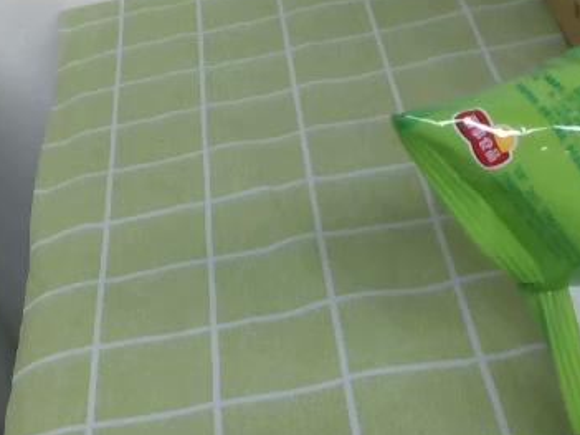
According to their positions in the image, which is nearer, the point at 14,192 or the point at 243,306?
the point at 243,306

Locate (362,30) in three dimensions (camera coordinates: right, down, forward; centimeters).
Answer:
(3.8, -9.9, 53.6)

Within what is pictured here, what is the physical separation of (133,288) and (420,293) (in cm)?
11.8

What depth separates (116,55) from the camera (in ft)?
1.845

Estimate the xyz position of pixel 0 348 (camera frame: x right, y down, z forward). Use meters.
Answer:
(-0.189, 0.085, 0.641)

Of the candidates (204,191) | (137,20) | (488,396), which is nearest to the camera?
(488,396)

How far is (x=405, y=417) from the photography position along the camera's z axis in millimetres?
338

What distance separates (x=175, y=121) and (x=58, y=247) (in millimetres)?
98

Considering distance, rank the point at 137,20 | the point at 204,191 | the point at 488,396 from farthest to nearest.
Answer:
1. the point at 137,20
2. the point at 204,191
3. the point at 488,396

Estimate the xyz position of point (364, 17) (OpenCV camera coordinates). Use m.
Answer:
(0.040, -0.108, 0.546)

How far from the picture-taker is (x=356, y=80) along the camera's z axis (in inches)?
19.72

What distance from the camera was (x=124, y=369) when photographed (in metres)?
0.377

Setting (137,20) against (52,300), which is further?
(137,20)

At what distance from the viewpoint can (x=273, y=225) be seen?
0.426 meters

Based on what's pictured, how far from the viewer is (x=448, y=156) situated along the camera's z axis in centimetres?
27.1

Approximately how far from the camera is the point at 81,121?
1.693 ft

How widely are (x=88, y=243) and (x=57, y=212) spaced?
32mm

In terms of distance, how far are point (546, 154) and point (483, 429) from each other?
0.107 metres

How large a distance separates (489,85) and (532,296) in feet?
0.662

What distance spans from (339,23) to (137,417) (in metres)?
0.270

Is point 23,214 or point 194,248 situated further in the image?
point 23,214

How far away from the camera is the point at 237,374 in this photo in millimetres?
365

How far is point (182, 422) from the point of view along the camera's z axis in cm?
35.3
